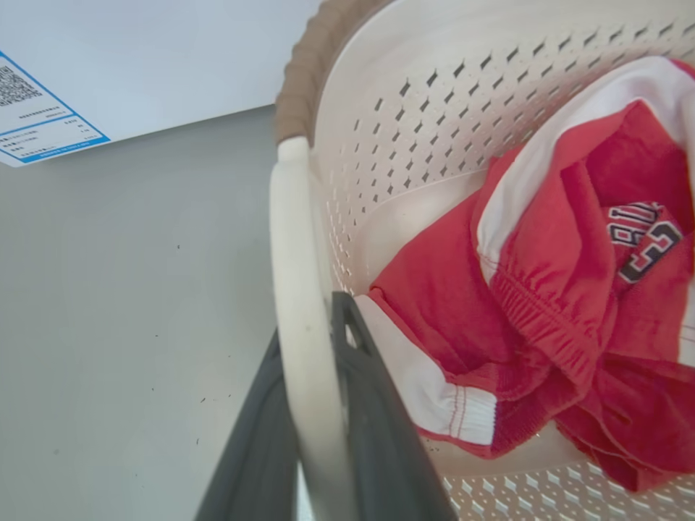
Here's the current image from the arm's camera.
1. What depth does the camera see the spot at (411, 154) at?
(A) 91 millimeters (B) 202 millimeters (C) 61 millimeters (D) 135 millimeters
(B)
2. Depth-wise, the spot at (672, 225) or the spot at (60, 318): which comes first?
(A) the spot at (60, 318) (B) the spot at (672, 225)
(B)
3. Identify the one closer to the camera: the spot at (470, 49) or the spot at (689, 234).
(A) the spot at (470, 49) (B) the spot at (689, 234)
(A)
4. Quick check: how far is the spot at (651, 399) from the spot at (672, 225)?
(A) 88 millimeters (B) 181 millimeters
(A)
